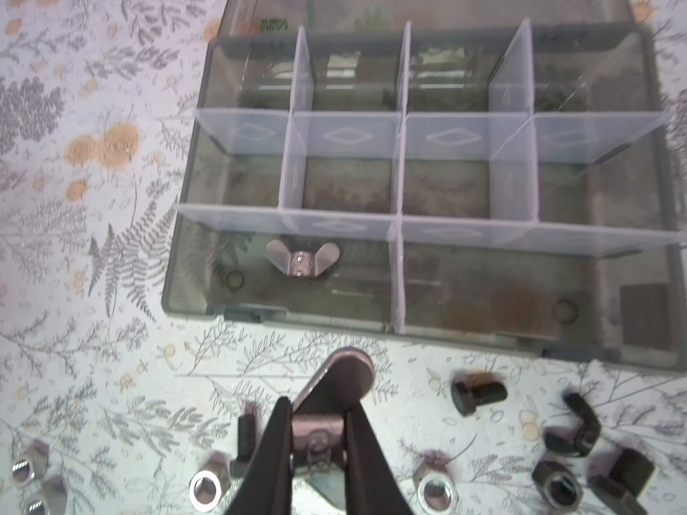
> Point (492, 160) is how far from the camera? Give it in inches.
8.9 inches or so.
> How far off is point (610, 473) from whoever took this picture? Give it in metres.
I'd estimate 0.194 metres.
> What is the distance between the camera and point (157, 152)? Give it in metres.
Depth: 0.254 metres.
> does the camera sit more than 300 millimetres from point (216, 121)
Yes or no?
no
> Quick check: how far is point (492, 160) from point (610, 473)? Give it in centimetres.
20.0 centimetres or so.
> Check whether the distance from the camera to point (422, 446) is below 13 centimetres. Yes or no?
no
